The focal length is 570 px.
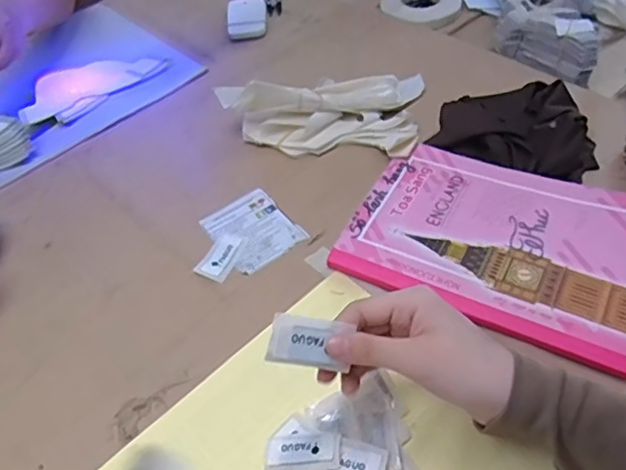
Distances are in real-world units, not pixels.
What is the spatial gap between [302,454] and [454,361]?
5.27 inches

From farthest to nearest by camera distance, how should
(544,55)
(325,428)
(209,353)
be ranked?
(544,55)
(209,353)
(325,428)

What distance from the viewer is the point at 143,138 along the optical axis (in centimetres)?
66.0

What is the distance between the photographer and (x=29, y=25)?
694mm

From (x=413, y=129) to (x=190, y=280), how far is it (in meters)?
0.275

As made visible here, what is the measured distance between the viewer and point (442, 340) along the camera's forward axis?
0.332m

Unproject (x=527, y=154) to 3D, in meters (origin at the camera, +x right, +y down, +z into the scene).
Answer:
(0.208, -0.078, 0.553)

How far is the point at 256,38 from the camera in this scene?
2.532 ft

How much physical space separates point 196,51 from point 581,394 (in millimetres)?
637

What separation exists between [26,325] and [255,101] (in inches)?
12.29

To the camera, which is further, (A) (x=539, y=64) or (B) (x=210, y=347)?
(A) (x=539, y=64)

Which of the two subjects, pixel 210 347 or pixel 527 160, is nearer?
pixel 210 347

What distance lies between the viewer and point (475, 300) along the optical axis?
457mm

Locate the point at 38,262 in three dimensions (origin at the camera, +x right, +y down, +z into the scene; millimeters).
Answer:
(-260, 26, 541)

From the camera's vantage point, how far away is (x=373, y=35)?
77.6cm

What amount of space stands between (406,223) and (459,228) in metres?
0.047

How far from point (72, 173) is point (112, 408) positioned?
295mm

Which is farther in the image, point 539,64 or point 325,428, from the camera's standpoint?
point 539,64

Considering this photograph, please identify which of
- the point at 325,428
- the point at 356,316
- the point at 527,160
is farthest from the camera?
the point at 527,160

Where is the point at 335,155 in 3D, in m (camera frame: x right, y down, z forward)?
(0.024, -0.084, 0.604)

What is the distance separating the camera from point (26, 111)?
66.7cm

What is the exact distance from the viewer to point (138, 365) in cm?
46.4

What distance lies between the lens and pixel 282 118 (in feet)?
2.007
